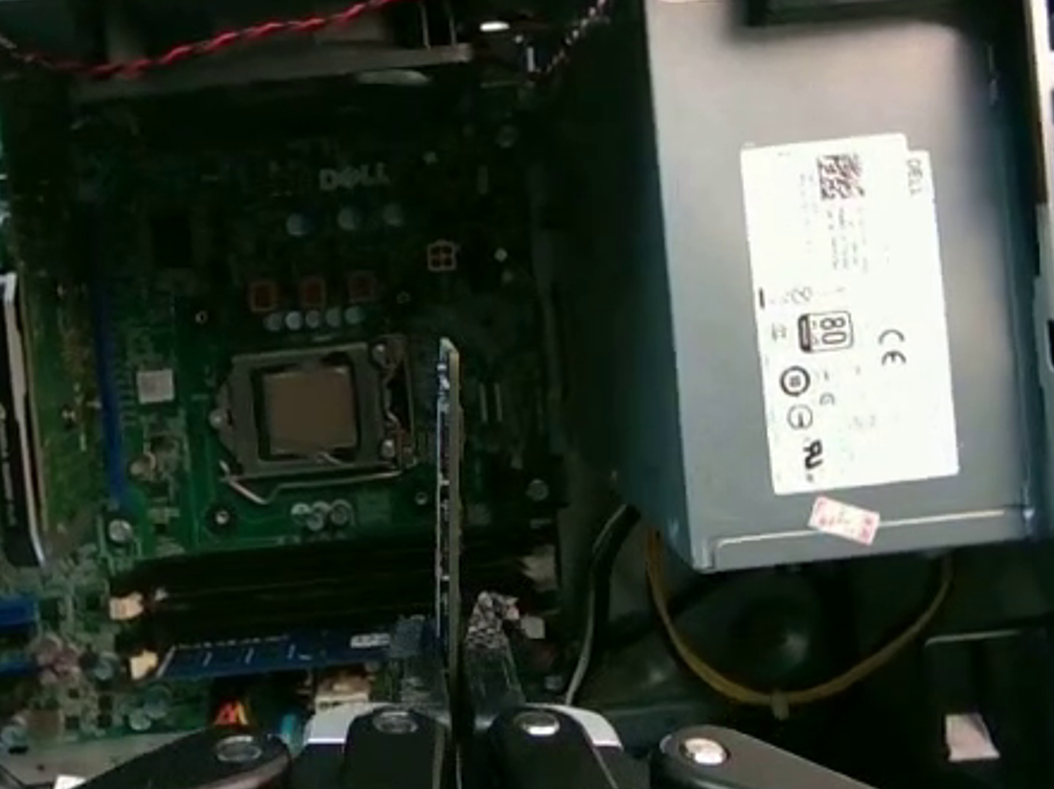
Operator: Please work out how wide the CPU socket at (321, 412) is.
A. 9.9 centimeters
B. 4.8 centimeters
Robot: B
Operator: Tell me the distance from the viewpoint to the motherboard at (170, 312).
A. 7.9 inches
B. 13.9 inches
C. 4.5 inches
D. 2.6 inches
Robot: B
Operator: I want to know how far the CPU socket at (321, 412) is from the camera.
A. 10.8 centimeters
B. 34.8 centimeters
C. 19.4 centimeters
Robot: B
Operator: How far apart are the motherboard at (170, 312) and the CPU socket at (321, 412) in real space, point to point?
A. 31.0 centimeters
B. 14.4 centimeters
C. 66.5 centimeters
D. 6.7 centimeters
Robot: D
